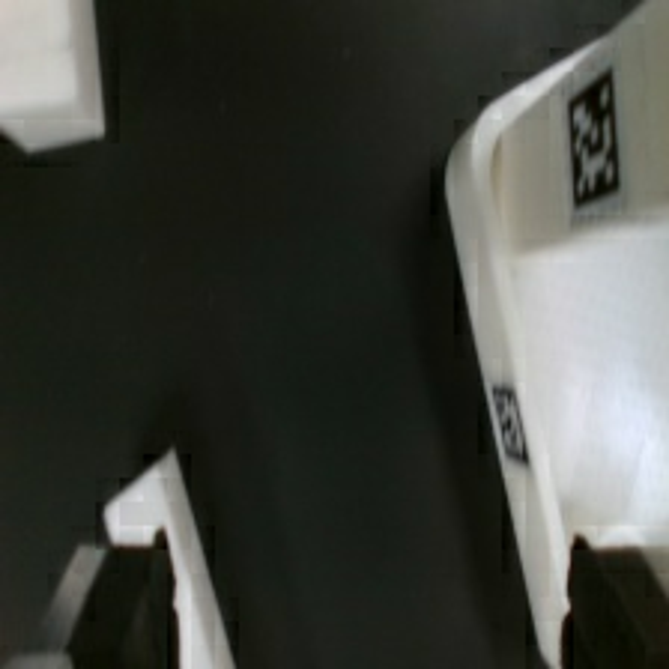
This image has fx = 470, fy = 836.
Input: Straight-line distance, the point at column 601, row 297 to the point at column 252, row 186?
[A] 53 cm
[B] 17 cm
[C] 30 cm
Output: B
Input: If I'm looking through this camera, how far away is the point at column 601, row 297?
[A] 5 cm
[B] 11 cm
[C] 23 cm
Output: C
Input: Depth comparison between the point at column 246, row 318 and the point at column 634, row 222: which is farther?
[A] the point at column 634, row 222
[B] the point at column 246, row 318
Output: B
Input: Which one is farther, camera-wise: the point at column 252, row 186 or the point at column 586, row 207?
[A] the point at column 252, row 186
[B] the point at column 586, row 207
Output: A
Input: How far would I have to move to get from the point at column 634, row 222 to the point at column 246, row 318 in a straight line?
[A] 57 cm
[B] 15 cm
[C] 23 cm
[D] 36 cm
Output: B
